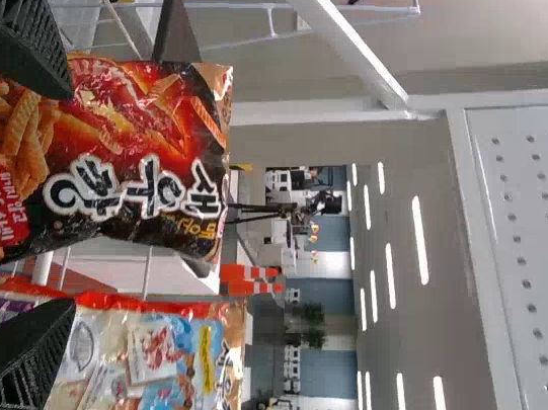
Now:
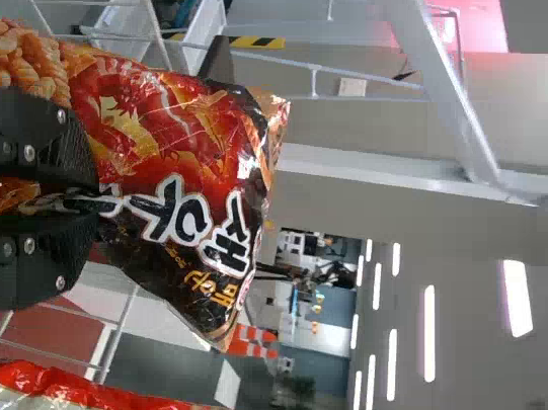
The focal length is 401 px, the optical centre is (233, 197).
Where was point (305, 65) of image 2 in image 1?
[258, 5]
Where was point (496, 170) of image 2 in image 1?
[404, 97]
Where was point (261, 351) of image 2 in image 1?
[268, 287]
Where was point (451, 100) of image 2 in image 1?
[354, 55]
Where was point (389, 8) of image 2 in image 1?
[294, 3]
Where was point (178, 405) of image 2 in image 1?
[201, 304]
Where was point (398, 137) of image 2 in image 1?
hidden
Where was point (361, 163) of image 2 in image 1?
[304, 109]
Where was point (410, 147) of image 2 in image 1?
hidden
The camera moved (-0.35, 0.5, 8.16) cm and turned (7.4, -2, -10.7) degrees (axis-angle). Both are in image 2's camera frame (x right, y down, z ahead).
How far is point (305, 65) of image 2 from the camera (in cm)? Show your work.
Match in image 1: (258, 5)
Lens distortion: small
Corrected for the turn = (258, 5) rotated by (-7.4, 2, 10.7) degrees = (299, 73)
Shift in y = 73 - 65 = 8 px, too small to triangulate
Depth ≈ 151.2 cm
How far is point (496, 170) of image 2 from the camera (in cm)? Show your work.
Match in image 1: (404, 97)
Lens distortion: small
Corrected for the turn = (404, 97) rotated by (-7.4, 2, 10.7) degrees = (428, 184)
Shift in x = 428 - 496 = -68 px
Pixels from centre = 428 - 233 = 195 px
Depth = (focal length * move right - pixels from centre * move ahead) / shift = (401 * (-0.35) - 195 * 8.16) / (-68) = (-140.35 - 1591.2) / (-68) = -1731.55 / (-68) = 25.5 cm
